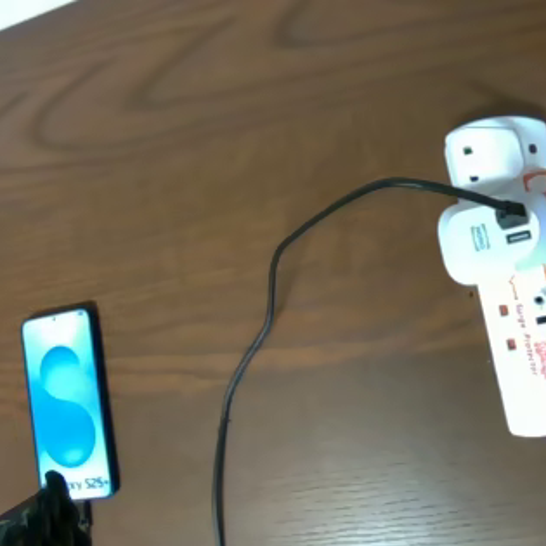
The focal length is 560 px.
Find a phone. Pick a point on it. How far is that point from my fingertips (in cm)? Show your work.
Where the fingertips would meet: at (340, 516), depth ~ 9.5 cm
Phone: at (63, 349), depth ~ 47.3 cm
Ahead = object depth - fingertip depth = 47.3 - 9.5 = 37.8 cm
Right of the fingertips ~ -23.5 cm
Down from the fingertips ~ -0.1 cm
Total distance = sqrt(ahead**2 + right**2 + down**2) = sqrt(37.8**2 + (-23.5)**2 + (-0.1)**2) = 44.5 cm
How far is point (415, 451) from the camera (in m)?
0.399
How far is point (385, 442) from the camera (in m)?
0.405
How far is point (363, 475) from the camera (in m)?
0.409
